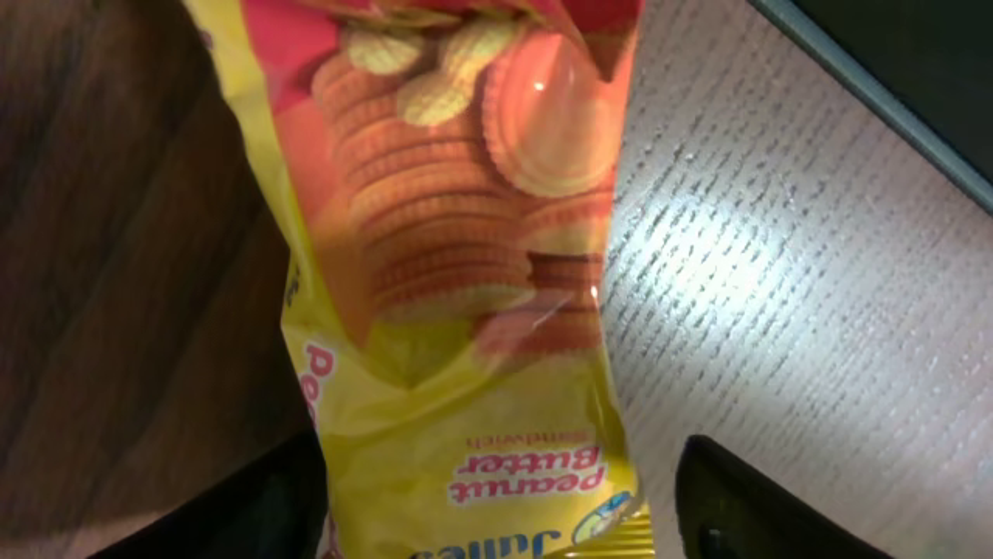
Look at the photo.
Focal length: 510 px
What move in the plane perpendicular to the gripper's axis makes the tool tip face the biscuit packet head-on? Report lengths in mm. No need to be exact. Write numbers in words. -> Left: four millimetres, then up: forty-five millimetres.
